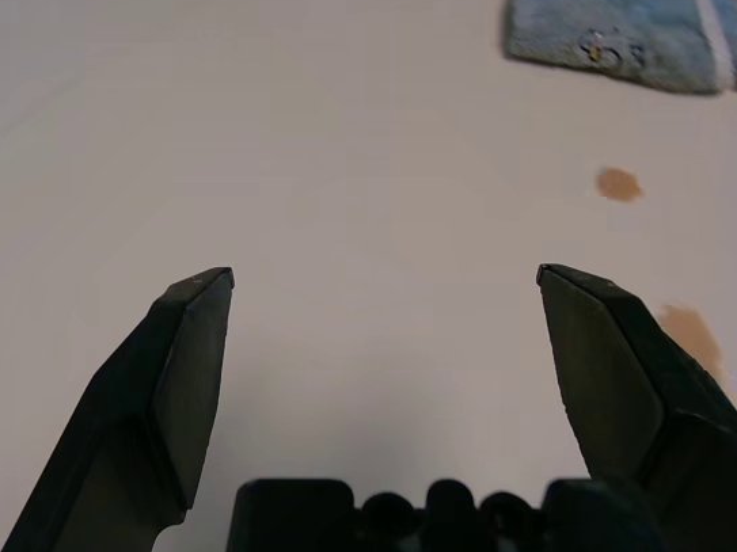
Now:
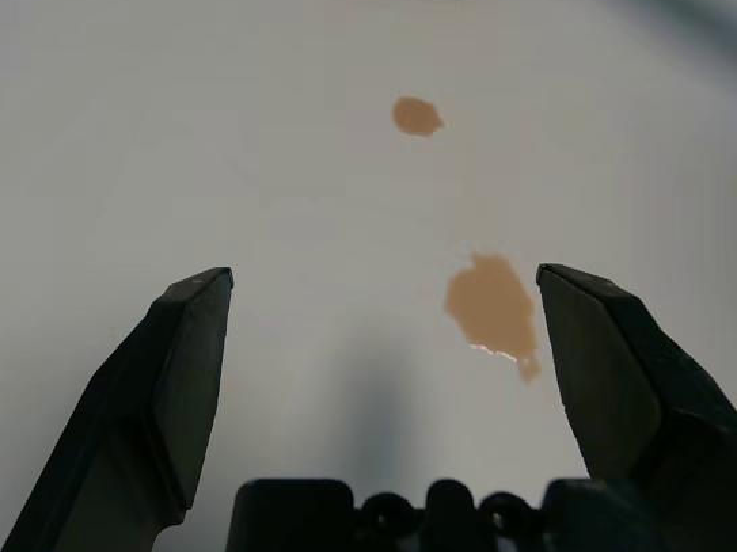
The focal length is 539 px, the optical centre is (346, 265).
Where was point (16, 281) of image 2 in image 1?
[304, 305]
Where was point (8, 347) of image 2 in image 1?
[300, 354]
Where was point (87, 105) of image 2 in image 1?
[352, 170]
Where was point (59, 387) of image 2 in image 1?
[334, 389]
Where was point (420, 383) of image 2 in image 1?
hidden
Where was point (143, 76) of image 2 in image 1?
[393, 147]
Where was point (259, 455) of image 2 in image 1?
[484, 470]
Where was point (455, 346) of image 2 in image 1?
hidden
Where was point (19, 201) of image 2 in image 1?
[305, 244]
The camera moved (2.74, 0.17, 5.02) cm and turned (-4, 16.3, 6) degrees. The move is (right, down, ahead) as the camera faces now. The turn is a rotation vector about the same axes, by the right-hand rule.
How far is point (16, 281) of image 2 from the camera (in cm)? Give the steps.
In image 1: (304, 305)
Lens distortion: small
With the camera's turn undone = (304, 305) rotated by (4, -16.3, -6) degrees = (145, 281)
Shift in x = 145 - 16 = 129 px
Pixels from centre = 145 - 346 = -201 px
Depth = (focal length · move right - pixels from centre · move ahead) / shift = (539 · 2.74 - (-201) · 5.02) / 129 = (1476.86 - (-1009.02)) / 129 = 2485.88 / 129 = 19.3 cm
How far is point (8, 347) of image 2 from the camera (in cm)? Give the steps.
In image 1: (300, 354)
Lens distortion: small
With the camera's turn undone = (300, 354) rotated by (4, -16.3, -6) degrees = (147, 333)
Shift in x = 147 - 8 = 139 px
Pixels from centre = 147 - 346 = -199 px
Depth = (focal length · move right - pixels from centre · move ahead) / shift = (539 · 2.74 - (-199) · 5.02) / 139 = (1476.86 - (-998.98)) / 139 = 2475.84 / 139 = 17.8 cm
